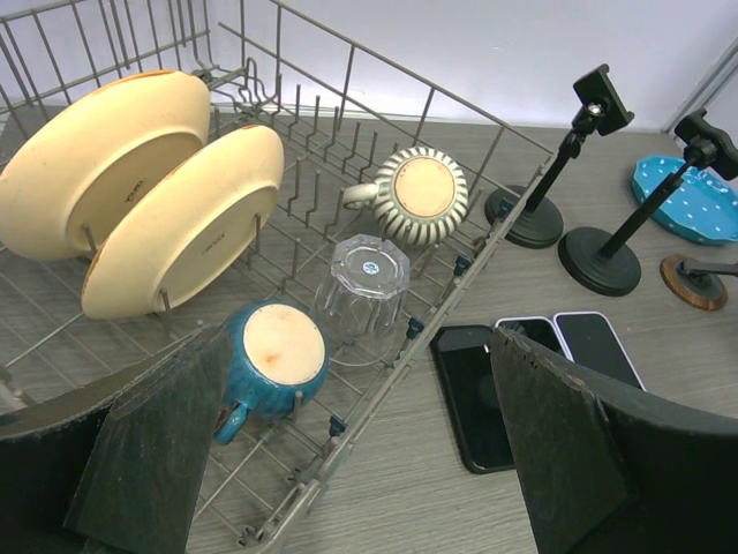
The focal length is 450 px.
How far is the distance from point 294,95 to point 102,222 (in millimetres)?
407

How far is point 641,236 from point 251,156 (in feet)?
1.966

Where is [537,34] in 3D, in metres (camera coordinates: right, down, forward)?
(0.260, -0.380, 0.695)

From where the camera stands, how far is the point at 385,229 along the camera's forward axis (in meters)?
0.456

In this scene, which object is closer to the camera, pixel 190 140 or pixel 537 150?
pixel 190 140

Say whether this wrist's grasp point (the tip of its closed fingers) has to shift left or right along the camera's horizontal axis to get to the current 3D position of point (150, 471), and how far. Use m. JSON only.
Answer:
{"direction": "left", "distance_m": 0.042}

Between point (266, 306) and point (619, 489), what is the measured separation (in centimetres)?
27.5

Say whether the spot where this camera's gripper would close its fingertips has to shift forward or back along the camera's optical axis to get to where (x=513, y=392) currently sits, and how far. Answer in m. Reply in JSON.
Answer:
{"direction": "back", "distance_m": 0.021}

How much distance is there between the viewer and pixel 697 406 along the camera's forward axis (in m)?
0.499

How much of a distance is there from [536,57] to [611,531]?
31.41 inches

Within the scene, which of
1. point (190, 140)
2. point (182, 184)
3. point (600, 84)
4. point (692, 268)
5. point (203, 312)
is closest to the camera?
point (182, 184)

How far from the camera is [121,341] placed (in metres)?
0.410

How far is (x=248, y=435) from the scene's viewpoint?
364 mm

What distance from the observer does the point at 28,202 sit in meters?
0.291

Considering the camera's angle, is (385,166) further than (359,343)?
Yes

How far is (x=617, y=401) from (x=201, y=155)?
25.9 cm

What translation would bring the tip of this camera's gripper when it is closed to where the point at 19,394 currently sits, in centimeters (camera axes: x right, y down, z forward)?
(-17.9, 4.1, 8.3)

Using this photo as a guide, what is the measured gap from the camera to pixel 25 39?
0.543 metres

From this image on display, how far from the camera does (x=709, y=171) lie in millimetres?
812

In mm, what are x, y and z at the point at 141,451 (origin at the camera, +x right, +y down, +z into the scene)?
(-46, 35, 90)

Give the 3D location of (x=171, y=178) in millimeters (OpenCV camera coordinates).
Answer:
(-116, -59, 263)

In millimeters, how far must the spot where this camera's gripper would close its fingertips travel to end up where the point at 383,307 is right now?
202

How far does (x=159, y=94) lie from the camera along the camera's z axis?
0.316 meters

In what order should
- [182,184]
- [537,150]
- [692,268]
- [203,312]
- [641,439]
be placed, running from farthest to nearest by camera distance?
[537,150]
[692,268]
[203,312]
[182,184]
[641,439]

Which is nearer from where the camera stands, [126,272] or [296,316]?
[126,272]

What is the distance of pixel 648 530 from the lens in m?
0.070

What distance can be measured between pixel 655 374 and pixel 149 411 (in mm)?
570
